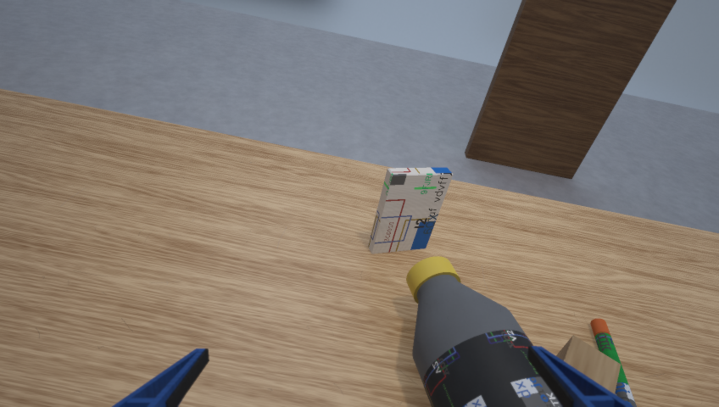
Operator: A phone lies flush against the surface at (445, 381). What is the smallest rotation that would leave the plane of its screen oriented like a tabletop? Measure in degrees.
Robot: 68
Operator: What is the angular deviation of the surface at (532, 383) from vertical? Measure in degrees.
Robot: 90
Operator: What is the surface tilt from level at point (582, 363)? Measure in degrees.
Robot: 0
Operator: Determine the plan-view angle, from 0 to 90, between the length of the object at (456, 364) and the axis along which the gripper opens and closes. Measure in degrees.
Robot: 75
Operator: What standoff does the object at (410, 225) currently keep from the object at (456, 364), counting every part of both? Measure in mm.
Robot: 48
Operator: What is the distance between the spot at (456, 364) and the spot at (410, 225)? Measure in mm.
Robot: 124
